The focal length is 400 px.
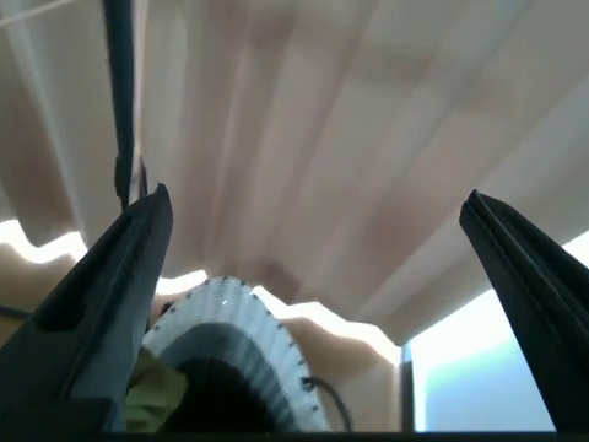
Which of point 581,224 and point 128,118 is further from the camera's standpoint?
point 581,224

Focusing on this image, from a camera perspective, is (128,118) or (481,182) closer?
(128,118)

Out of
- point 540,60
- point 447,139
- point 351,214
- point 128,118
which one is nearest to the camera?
point 128,118

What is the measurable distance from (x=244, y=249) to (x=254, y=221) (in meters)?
0.134

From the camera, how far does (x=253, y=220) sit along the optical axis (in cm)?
91.1

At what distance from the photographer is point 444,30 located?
51.3cm

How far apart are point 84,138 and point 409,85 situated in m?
0.595

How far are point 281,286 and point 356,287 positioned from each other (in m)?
0.216

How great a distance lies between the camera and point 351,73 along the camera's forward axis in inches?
22.88

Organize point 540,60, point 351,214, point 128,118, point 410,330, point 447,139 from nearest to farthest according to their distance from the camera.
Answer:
point 128,118 < point 540,60 < point 447,139 < point 351,214 < point 410,330

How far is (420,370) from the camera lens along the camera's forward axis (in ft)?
3.817

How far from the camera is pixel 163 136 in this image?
716 mm

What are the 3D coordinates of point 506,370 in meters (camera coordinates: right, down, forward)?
(0.478, 0.337, 0.885)

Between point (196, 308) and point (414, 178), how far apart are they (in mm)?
474

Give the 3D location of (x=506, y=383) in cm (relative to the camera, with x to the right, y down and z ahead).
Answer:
(47.7, 36.6, 88.2)

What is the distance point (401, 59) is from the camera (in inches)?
21.83

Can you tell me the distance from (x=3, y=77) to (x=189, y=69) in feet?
1.111

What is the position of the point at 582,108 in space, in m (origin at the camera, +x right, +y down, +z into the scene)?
(0.424, -0.166, 0.577)

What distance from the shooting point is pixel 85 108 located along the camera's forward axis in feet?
2.260

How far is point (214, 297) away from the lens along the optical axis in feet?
2.445

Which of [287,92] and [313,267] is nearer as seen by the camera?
[287,92]

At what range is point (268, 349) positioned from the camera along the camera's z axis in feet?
2.481

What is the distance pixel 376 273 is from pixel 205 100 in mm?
643
